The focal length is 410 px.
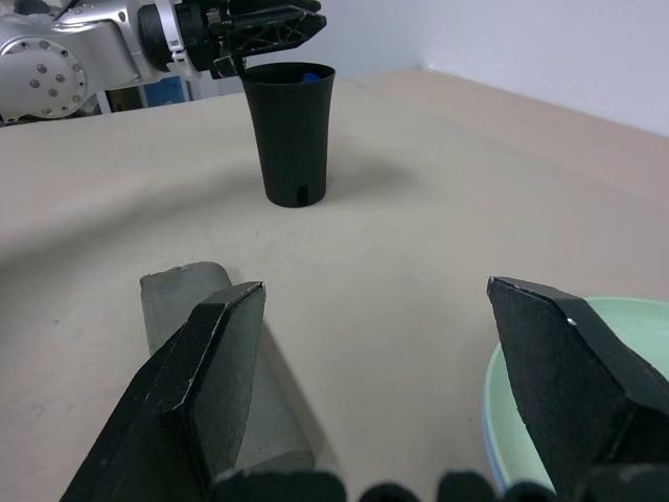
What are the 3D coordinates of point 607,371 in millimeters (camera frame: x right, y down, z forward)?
(42, 18, 62)

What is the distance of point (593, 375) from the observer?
0.210 ft

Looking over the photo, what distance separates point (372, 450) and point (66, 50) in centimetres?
30.4

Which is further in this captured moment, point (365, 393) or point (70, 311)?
point (70, 311)

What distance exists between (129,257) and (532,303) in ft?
1.024

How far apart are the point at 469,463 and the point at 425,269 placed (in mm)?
143

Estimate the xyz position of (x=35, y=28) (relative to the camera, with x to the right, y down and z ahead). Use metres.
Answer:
(-0.191, -0.144, 0.264)

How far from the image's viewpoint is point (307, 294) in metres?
0.279

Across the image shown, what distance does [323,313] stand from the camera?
0.865 feet

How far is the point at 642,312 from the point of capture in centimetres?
21.3

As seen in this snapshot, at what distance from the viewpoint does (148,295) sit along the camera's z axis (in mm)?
247

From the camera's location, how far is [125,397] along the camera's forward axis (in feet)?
0.206

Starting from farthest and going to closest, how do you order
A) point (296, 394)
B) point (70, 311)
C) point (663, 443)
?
point (70, 311) > point (296, 394) > point (663, 443)

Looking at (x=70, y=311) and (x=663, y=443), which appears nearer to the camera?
(x=663, y=443)

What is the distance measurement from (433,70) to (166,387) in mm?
912

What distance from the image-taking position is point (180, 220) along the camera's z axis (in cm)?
36.7

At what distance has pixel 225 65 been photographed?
0.300m

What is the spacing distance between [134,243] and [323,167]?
173mm

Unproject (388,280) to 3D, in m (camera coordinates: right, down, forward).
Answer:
(0.041, 0.021, 0.288)

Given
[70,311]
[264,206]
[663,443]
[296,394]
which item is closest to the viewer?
[663,443]

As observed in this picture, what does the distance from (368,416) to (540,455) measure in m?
0.135

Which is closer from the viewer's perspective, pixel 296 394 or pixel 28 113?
pixel 296 394

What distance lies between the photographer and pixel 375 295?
0.903ft
